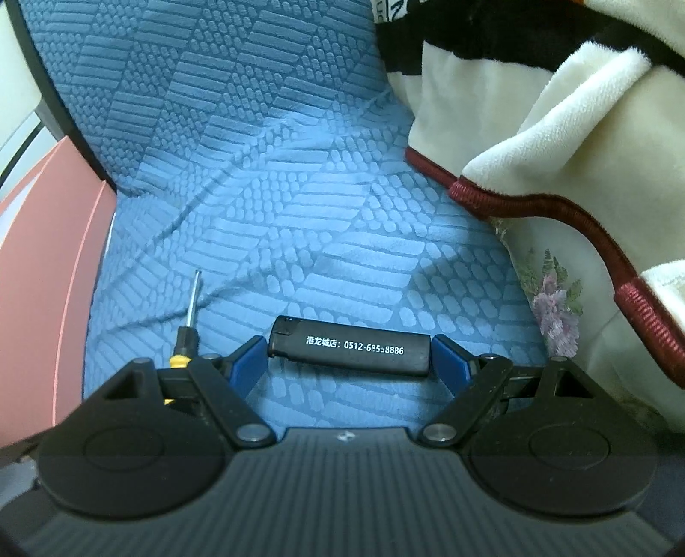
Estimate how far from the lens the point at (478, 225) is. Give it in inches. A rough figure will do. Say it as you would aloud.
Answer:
eight inches
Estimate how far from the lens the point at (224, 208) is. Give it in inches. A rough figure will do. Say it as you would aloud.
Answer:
ten inches
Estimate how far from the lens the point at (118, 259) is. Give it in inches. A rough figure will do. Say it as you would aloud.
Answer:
ten inches
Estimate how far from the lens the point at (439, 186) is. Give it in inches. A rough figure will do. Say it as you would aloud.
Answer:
nine inches
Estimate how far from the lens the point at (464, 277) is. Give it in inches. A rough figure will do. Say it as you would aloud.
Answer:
seven inches
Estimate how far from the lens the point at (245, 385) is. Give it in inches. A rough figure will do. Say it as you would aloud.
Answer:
four inches
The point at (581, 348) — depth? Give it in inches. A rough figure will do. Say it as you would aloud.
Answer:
five inches
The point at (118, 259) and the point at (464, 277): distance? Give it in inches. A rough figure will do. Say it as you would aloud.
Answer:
twelve inches
